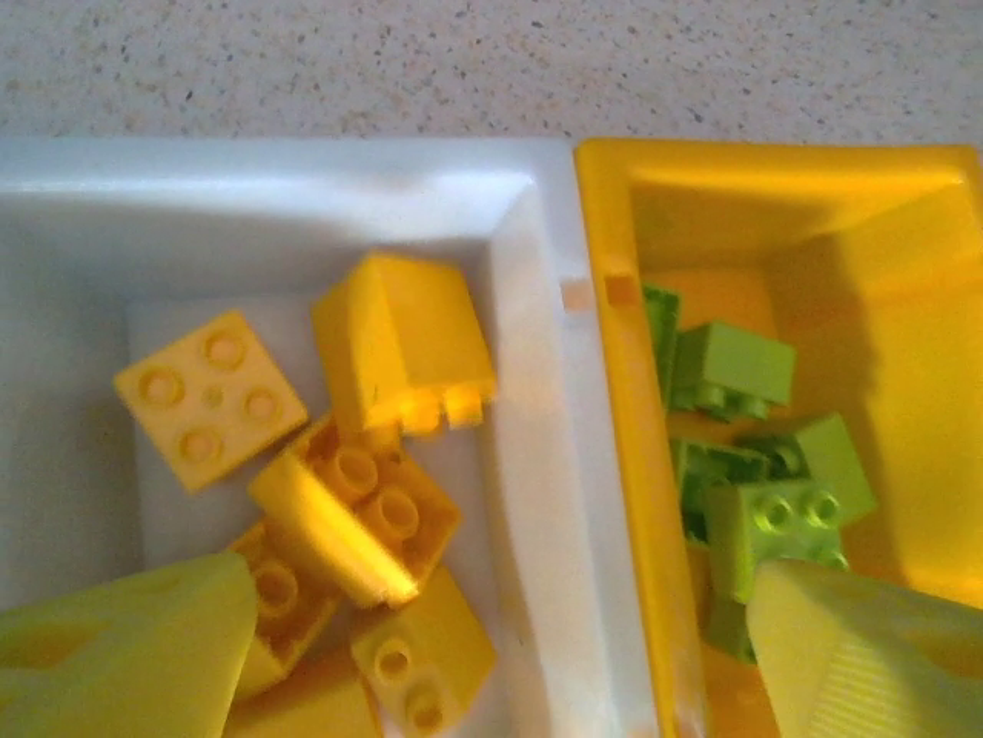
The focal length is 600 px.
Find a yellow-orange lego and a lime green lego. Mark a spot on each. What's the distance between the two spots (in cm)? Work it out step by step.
Yellow-orange lego: pixel (209, 398), depth ~ 13.7 cm
Lime green lego: pixel (731, 372), depth ~ 18.2 cm
Difference in the image plane ~ 13.8 cm
Depth difference = 18.2 - 13.7 = 4.5 cm
Straight-line distance = sqrt(difference in the image plane**2 + depth difference**2) = sqrt(13.8**2 + 4.5**2) = 14.5 cm
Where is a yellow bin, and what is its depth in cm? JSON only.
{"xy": [840, 252], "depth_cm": 19.5}
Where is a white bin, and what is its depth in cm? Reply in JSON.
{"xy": [131, 239], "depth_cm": 12.2}
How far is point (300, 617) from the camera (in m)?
0.149
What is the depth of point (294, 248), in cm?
14.1
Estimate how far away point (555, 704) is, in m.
0.146
